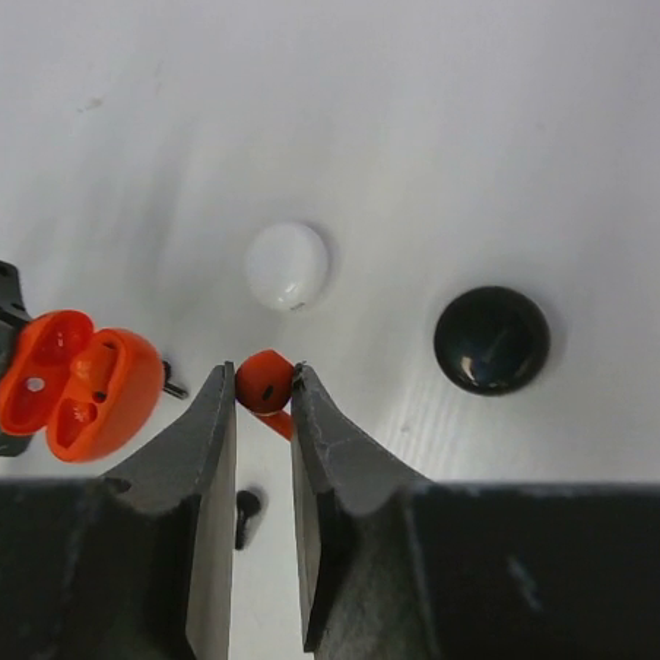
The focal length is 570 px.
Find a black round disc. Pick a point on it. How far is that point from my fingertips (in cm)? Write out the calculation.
Where the fingertips would meet: at (265, 376), depth ≈ 14.9 cm
Black round disc: at (491, 339), depth ≈ 24.2 cm
Ahead = object depth - fingertip depth = 24.2 - 14.9 = 9.3 cm
Right of the fingertips ≈ 9.5 cm
Down from the fingertips ≈ -0.5 cm
Total distance = sqrt(ahead^2 + right^2 + down^2) = sqrt(9.3^2 + 9.5^2 + (-0.5)^2) = 13.3 cm
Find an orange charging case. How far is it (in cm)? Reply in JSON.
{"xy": [79, 383], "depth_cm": 18.6}
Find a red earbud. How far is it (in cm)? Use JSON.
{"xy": [266, 383], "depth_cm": 13.9}
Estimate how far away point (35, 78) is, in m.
0.492
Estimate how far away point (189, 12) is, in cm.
40.4
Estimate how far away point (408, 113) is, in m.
0.302
